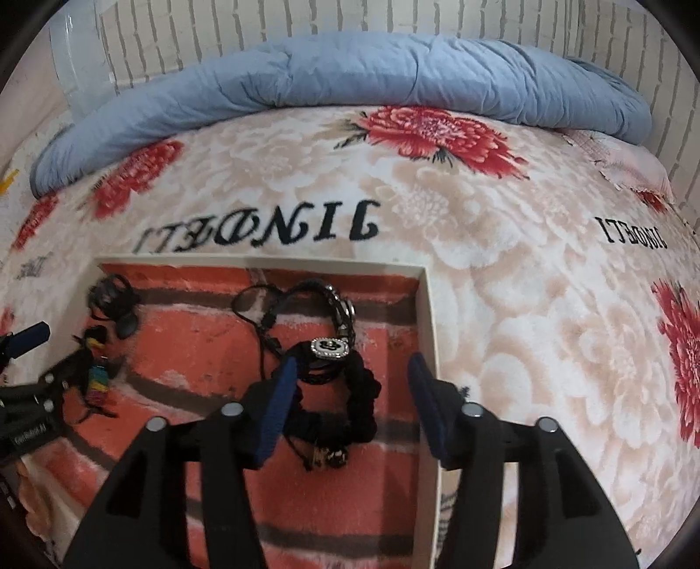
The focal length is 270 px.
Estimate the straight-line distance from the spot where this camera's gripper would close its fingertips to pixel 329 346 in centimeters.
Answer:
2.7

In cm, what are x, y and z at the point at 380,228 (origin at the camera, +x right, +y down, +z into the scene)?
(2.7, -5.3, 23.7)

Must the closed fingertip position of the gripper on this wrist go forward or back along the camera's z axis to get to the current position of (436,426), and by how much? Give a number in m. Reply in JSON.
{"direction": "back", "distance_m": 0.056}

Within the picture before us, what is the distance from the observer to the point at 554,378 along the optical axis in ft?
0.48

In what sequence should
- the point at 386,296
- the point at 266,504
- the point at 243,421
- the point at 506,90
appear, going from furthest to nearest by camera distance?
the point at 506,90 > the point at 386,296 > the point at 266,504 > the point at 243,421

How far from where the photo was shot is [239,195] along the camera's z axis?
270mm

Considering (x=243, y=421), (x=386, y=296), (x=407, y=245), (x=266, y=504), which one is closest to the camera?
(x=243, y=421)

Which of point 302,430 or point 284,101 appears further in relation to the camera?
point 284,101

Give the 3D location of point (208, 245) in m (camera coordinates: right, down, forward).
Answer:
(-0.135, -0.040, 0.229)

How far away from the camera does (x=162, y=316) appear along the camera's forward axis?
185 mm

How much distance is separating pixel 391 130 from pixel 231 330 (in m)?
0.36

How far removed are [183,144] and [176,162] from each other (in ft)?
0.33

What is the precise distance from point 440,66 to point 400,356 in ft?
1.76

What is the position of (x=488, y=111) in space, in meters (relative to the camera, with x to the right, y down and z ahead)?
(0.283, -0.361, 0.416)

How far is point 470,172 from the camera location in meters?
0.28

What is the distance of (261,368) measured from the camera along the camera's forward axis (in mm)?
165

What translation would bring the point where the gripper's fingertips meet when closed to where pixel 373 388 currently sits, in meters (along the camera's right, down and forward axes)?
(0.012, 0.020, 0.014)

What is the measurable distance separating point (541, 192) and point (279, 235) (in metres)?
0.33

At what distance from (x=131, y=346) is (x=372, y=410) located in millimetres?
201

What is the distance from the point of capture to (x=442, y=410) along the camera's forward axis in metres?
0.08

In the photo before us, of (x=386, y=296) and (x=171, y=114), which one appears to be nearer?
(x=386, y=296)

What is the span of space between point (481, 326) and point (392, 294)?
0.07m

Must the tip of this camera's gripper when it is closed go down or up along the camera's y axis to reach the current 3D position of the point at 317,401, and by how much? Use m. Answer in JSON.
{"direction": "down", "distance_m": 0.033}

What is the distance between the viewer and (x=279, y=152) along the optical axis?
0.33 metres

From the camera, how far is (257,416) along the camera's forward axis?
75mm

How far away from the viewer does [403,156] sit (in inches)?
11.89

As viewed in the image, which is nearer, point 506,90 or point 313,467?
point 313,467
